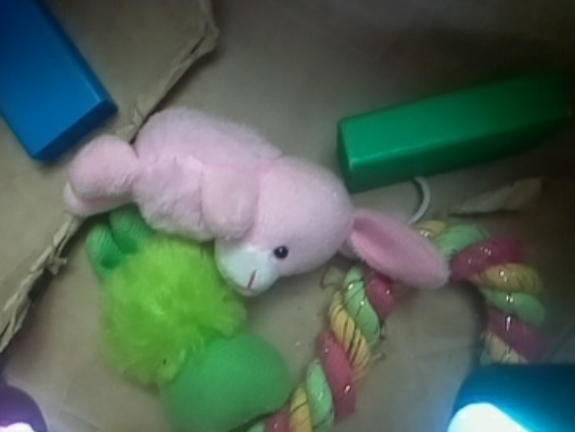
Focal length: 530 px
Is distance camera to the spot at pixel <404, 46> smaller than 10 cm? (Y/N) N.
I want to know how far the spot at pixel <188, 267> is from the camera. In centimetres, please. 14 cm from the camera.
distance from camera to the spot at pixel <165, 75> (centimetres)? I'd say 16 cm.
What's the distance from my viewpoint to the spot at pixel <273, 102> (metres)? Depth: 0.17 m.
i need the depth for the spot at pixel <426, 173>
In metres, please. That's 0.16 m.
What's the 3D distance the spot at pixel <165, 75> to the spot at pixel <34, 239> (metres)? 0.06 m
